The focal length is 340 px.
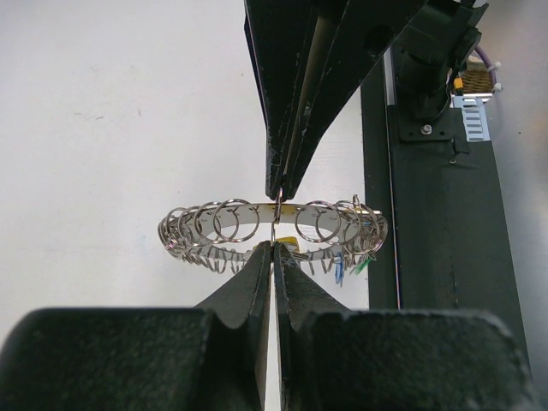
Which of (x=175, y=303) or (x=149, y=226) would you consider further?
(x=149, y=226)

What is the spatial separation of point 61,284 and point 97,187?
0.145 m

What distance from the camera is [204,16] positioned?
58.3 cm

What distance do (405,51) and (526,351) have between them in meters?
0.382

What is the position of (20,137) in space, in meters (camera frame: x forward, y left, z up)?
(0.549, 0.421, 0.121)

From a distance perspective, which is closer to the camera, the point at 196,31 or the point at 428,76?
the point at 428,76

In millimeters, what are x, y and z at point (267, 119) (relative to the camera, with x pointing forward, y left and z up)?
(124, 3, 34)

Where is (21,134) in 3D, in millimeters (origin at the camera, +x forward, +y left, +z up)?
(550, 421, 127)

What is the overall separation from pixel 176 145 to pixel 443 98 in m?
0.388

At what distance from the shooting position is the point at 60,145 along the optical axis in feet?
1.752

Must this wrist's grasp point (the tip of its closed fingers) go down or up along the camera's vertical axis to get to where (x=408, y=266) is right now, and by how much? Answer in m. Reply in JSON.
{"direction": "down", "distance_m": 0.051}

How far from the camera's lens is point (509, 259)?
0.393 m

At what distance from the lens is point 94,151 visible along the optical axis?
52.2 cm

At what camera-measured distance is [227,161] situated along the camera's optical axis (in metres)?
0.485

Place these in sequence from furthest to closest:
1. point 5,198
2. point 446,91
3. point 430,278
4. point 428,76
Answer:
point 5,198 → point 446,91 → point 428,76 → point 430,278

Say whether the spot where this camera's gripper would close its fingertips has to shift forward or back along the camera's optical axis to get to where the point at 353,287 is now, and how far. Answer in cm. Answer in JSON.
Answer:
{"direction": "forward", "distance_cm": 26.0}

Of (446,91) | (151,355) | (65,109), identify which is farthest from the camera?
(65,109)

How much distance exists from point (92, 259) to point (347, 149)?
15.23 inches

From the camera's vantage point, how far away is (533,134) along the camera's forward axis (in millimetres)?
439

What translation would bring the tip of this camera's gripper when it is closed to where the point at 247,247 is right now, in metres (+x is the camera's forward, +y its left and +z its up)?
(0.292, 0.036, -0.030)

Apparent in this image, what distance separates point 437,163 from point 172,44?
0.469m

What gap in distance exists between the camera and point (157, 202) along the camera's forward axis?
0.479 metres

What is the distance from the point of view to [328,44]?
99 millimetres

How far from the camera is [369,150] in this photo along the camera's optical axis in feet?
1.541

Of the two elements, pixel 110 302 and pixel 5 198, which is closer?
pixel 110 302

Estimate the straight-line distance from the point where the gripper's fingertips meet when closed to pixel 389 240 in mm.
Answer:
314

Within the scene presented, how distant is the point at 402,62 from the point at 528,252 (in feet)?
0.936
